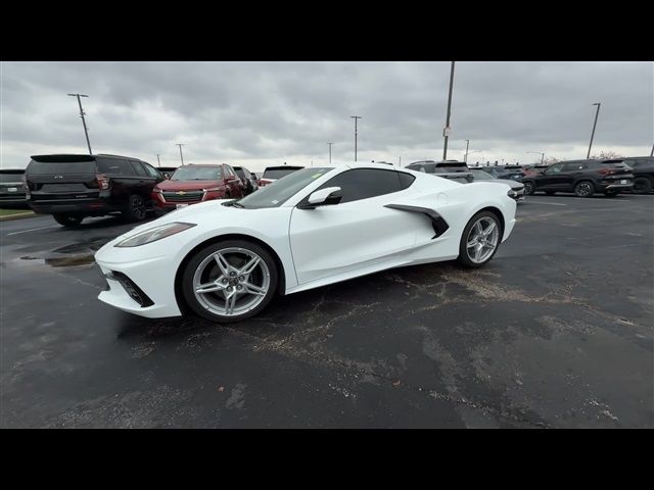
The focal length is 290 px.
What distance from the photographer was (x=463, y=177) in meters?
10.2

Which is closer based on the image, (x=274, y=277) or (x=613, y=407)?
(x=613, y=407)

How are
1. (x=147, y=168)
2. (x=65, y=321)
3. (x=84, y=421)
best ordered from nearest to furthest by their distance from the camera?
(x=84, y=421) → (x=65, y=321) → (x=147, y=168)

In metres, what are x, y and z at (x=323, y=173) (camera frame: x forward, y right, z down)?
(2.96, -0.04, -0.74)

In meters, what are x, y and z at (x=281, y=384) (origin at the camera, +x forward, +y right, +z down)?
(1.76, -0.28, 0.85)

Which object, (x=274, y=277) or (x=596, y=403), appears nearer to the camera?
(x=596, y=403)

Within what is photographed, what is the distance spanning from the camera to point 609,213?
8.20 metres

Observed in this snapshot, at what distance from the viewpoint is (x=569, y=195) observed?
1455 centimetres

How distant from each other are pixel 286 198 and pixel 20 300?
119 inches

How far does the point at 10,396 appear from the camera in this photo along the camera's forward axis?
5.50ft

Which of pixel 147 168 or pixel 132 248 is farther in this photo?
pixel 147 168

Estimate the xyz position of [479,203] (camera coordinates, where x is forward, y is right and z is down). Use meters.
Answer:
(3.44, 1.82, -0.49)

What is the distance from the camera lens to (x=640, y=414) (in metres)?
1.49

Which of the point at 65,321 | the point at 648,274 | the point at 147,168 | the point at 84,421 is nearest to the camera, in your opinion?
the point at 84,421

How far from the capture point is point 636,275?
11.4 ft

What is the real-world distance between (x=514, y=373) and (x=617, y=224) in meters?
7.50

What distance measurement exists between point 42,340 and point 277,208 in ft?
6.98

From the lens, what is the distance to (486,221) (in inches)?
145

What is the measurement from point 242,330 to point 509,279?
118 inches

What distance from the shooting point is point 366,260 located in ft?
9.25

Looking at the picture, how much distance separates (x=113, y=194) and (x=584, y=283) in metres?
8.87

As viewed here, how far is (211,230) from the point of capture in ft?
7.53

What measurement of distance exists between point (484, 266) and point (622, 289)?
1302 millimetres
